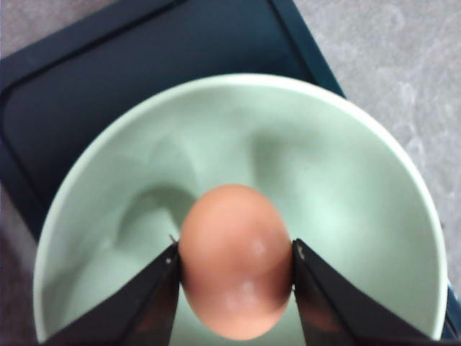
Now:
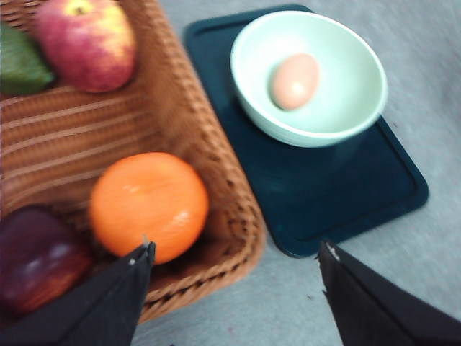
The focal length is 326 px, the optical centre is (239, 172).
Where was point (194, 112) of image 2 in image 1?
out of view
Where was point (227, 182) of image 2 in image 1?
out of view
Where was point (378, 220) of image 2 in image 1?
out of view
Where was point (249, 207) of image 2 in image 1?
out of view
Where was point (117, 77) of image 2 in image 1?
out of view
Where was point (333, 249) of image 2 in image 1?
on the gripper
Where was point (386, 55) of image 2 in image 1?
[432, 47]
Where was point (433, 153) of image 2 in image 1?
out of view
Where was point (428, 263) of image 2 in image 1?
out of view
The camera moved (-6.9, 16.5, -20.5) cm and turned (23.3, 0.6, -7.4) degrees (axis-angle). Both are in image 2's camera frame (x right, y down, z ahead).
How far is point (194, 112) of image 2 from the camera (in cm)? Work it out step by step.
Match in image 1: out of view, so can't triangulate
Depth ≈ 25.2 cm
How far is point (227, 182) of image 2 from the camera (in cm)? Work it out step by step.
Match in image 1: out of view, so can't triangulate
Depth ≈ 23.2 cm
